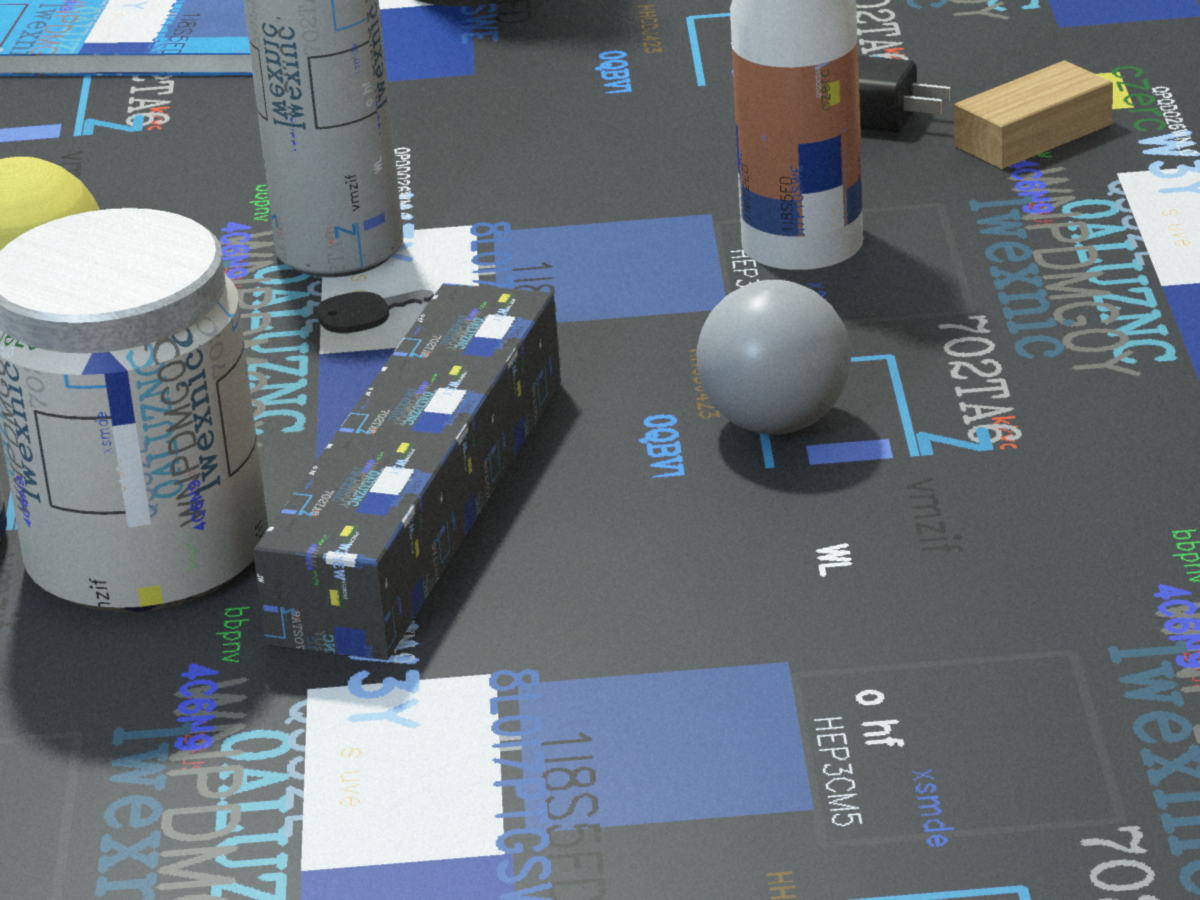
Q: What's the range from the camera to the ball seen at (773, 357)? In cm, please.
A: 128 cm
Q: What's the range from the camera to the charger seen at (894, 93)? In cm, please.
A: 151 cm
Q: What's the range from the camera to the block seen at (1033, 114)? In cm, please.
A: 149 cm
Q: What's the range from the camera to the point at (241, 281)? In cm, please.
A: 145 cm
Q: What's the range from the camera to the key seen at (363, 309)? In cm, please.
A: 141 cm
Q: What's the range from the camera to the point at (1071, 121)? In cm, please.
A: 150 cm
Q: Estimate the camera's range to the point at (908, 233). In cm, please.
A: 145 cm
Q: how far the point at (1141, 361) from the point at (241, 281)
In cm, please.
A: 37 cm
